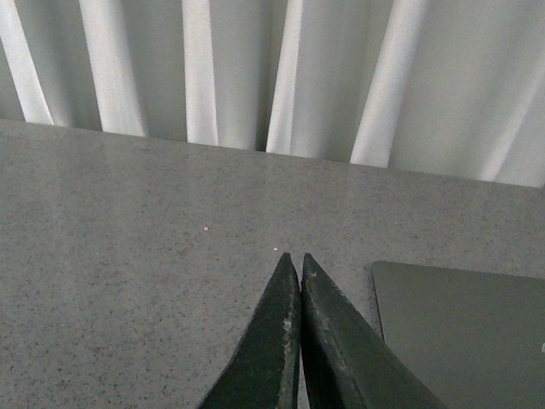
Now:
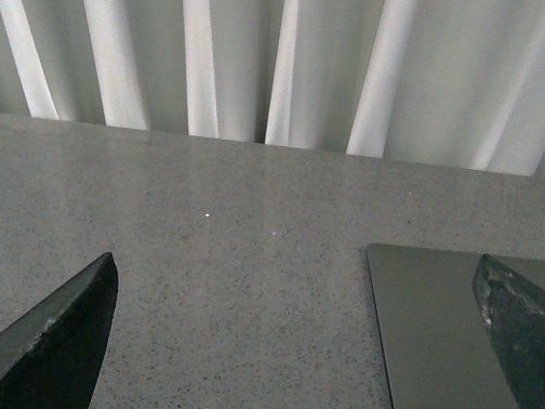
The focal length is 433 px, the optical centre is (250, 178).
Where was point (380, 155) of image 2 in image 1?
[385, 164]
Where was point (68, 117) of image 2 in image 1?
[63, 122]
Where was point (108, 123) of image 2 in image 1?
[104, 129]
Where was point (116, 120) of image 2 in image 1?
[112, 126]
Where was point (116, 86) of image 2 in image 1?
[112, 91]
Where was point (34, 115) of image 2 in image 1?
[28, 120]
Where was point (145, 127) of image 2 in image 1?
[142, 133]
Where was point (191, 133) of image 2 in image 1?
[190, 140]
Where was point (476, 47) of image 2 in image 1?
[486, 54]
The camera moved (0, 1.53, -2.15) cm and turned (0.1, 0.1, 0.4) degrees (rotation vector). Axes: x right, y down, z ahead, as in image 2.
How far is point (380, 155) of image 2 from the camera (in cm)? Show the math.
Match in image 1: (385, 164)
Lens distortion: small
With the camera's turn undone = (385, 164) rotated by (-0.1, -0.1, -0.4) degrees = (384, 164)
Shift in y = 164 - 155 = 9 px, too small to triangulate
Depth: about 67.0 cm
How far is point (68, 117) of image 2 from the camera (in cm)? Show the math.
Match in image 1: (63, 122)
Lens distortion: small
With the camera's turn undone = (63, 122) rotated by (-0.1, -0.1, -0.4) degrees = (62, 124)
Shift in y = 124 - 117 = 7 px, too small to triangulate
Depth: about 73.1 cm
